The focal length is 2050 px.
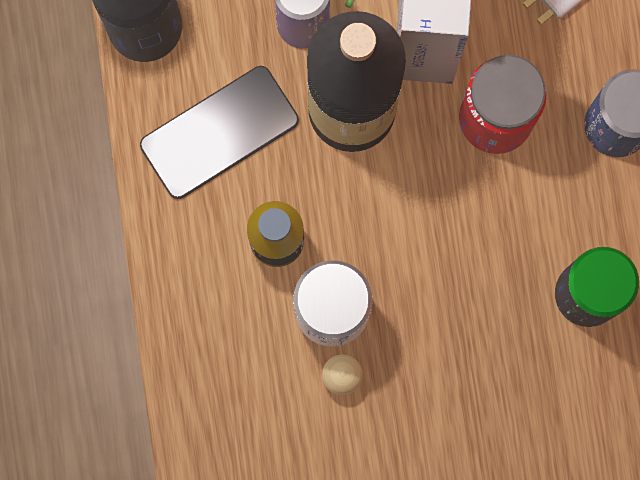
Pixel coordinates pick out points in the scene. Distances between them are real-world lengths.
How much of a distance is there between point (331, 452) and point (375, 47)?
44.9 cm

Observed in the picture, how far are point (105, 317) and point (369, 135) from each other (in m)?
0.800

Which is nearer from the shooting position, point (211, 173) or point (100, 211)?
point (211, 173)

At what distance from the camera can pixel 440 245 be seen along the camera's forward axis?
6.679ft

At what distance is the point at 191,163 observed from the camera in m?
2.037

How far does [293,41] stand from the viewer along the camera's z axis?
6.665 ft

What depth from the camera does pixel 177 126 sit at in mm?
2042

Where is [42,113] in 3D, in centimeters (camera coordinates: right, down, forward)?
(-36.6, -16.7, 270.5)

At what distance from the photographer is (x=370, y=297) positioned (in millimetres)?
1921

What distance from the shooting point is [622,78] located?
76.08 inches

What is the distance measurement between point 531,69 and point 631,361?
318 millimetres

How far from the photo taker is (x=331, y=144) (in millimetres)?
2035

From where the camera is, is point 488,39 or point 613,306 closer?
point 613,306

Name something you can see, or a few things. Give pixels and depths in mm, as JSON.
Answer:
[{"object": "jar", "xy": [502, 104], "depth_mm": 1911}, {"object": "can", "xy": [332, 303], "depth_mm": 1918}]

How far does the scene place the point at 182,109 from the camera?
2052mm

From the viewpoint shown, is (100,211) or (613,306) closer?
(613,306)

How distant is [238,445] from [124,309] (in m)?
0.694

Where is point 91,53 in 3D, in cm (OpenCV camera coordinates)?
(-30.3, -24.7, 271.5)
